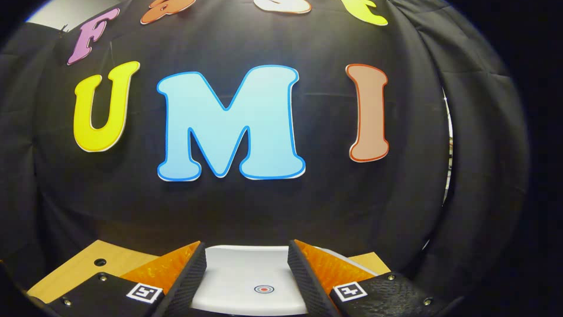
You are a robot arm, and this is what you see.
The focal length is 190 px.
Of pixel <298, 256> and pixel <268, 120>, the one with the larger depth is pixel <268, 120>.
The distance of pixel <128, 225> from pixel <271, 225> is about 45.4 cm.
Between pixel <150, 149> and pixel <271, 225>, the more distant from the lens is pixel <271, 225>.
Pixel <254, 35> sits 38.9 cm from the camera.
Measured from the camera, pixel <136, 87> is 35.4 cm away.
Seen from the camera, pixel <128, 225> lies at a depth of 40.5 cm.
The Euclidean distance from pixel <136, 87> to pixel <254, 35> measures 34.9 cm.
